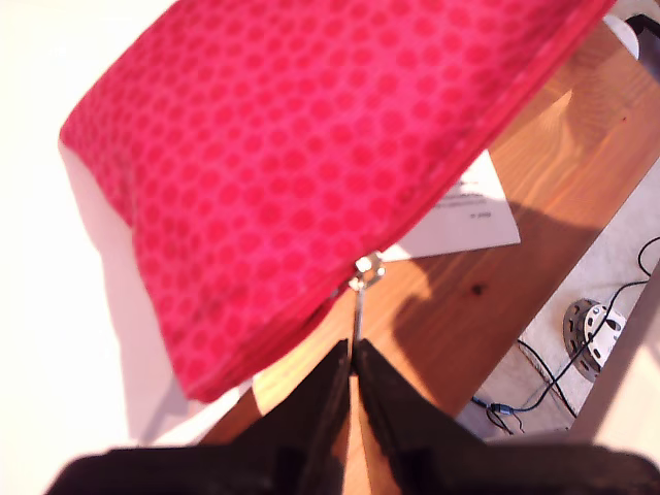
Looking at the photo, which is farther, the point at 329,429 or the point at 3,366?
the point at 3,366

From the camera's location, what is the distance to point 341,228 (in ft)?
0.407

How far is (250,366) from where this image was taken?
132 millimetres

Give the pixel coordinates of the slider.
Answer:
(365,270)

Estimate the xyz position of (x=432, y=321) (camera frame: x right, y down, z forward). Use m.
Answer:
(0.050, 0.036, 0.244)

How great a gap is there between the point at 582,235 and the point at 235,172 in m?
0.261

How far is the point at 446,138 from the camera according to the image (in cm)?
12.2

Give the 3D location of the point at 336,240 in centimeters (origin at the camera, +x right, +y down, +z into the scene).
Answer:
(0.0, -0.3, 12.4)

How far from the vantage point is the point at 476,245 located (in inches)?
10.75

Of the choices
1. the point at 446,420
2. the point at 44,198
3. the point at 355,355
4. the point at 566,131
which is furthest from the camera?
the point at 566,131

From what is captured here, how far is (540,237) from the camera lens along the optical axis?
11.70 inches

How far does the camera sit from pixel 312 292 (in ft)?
0.405

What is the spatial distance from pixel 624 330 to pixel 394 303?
174 mm

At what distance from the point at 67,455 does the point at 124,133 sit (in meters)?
0.114

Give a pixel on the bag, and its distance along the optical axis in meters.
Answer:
(279,154), 0.137 meters

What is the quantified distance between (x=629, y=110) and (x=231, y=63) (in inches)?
14.80

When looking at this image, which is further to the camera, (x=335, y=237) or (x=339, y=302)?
(x=339, y=302)

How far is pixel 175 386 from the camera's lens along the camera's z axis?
185 mm

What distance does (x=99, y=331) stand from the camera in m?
0.180
